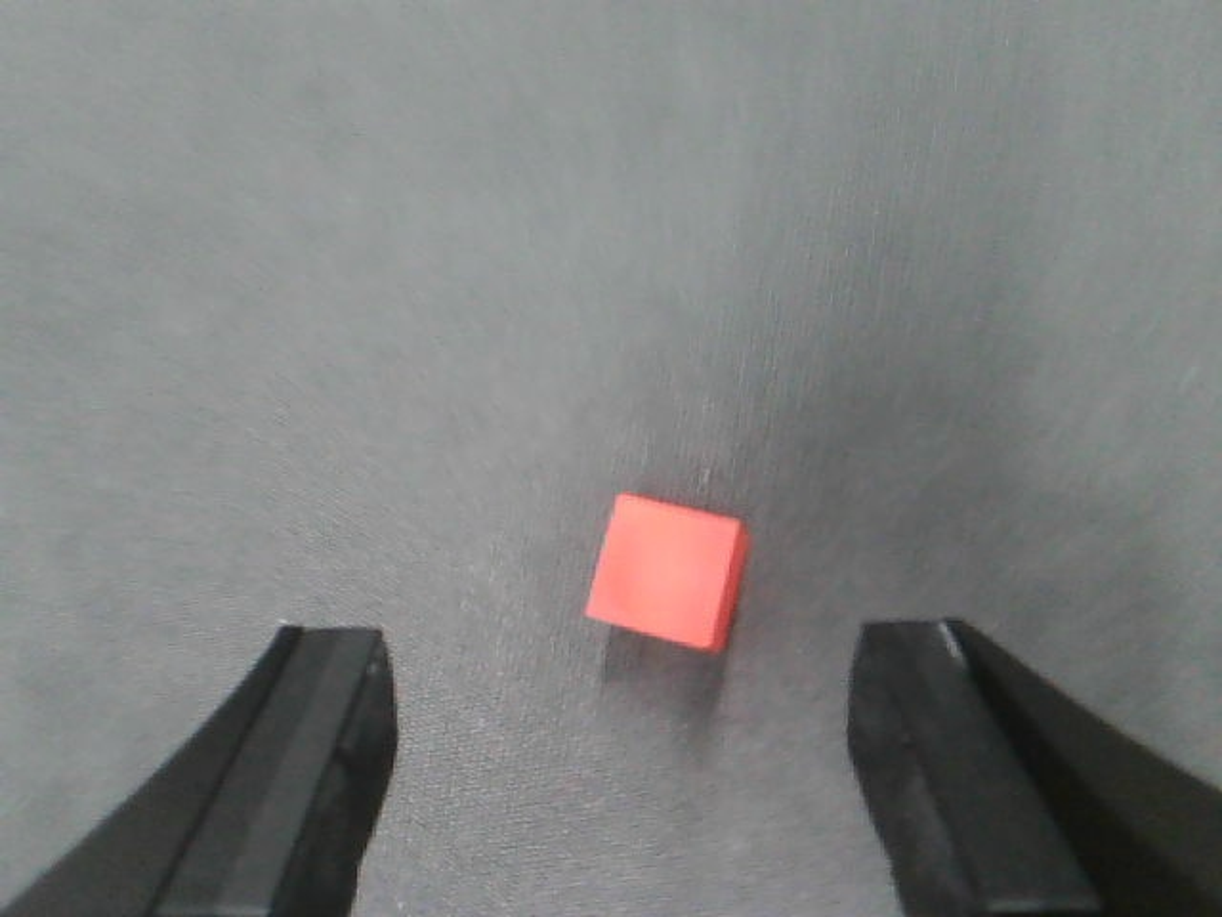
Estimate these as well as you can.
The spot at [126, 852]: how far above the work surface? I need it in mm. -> 205
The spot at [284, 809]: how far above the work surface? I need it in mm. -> 197
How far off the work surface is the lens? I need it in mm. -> 281
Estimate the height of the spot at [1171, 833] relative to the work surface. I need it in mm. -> 198
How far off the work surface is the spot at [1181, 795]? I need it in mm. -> 191
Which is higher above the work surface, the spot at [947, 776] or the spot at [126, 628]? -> spot at [947, 776]
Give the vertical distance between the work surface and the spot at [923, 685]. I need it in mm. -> 172
